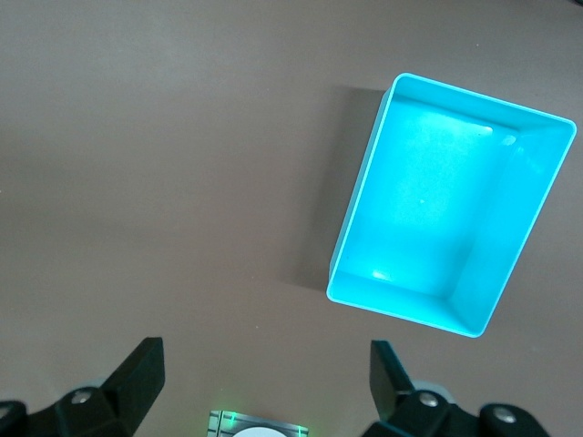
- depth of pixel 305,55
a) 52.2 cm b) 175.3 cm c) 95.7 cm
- a
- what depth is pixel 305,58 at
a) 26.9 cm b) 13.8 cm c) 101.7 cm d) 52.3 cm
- d
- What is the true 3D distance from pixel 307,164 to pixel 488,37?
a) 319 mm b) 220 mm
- a
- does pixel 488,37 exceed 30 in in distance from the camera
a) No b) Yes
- a
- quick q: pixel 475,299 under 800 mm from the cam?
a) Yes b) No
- a
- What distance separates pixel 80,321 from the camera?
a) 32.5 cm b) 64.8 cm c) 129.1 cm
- b
